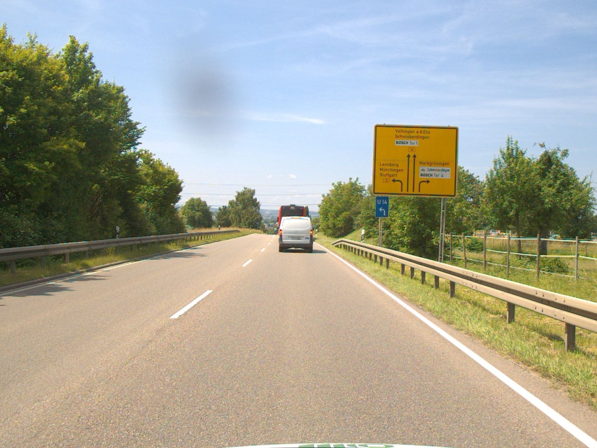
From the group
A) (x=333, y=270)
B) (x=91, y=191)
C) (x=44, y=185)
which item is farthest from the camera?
(x=91, y=191)

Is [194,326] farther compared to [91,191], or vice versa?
[91,191]

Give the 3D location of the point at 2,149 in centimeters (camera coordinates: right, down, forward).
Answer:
(-1068, -257, 2198)

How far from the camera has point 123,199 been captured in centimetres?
3825

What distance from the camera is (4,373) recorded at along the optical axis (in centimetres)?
620

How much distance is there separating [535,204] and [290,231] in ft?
40.5

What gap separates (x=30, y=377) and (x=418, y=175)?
73.5 ft

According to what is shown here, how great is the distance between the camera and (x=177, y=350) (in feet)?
24.1

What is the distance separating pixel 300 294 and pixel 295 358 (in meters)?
6.18

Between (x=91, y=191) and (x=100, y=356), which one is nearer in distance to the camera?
(x=100, y=356)

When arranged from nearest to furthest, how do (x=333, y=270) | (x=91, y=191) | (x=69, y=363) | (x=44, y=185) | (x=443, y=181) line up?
1. (x=69, y=363)
2. (x=333, y=270)
3. (x=44, y=185)
4. (x=443, y=181)
5. (x=91, y=191)

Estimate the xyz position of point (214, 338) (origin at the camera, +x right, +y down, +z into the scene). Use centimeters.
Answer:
(-113, 146, 813)

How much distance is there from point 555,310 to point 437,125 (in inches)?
792

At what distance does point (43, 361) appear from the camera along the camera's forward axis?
6.86m

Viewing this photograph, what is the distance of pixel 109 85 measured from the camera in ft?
91.3

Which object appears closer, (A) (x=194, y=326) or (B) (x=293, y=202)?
(A) (x=194, y=326)

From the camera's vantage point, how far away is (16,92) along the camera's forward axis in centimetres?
2360

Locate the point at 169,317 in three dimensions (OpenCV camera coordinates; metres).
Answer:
(-2.09, 1.45, 9.90)

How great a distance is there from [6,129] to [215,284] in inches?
446

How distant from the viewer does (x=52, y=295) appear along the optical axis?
505 inches

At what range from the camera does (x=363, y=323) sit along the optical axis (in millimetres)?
9357

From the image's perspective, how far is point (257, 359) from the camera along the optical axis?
6.86m

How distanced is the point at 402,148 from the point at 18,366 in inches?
869
